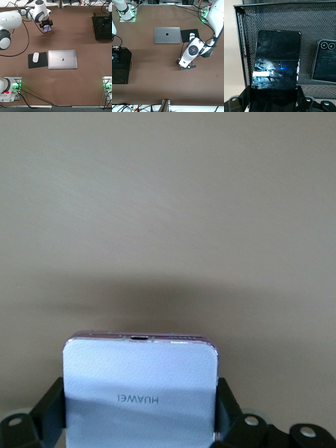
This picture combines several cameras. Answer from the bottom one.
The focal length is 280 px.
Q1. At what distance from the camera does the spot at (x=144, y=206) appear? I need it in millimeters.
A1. approximately 206 mm

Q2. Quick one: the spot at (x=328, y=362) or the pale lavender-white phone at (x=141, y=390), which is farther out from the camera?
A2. the spot at (x=328, y=362)

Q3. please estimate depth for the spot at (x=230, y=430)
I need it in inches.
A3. approximately 4.1 in

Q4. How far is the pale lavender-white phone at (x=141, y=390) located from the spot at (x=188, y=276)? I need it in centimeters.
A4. approximately 11.0 cm

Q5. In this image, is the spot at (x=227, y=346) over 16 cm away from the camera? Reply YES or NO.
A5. YES

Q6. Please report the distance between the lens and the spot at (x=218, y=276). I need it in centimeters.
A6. approximately 21.8 cm

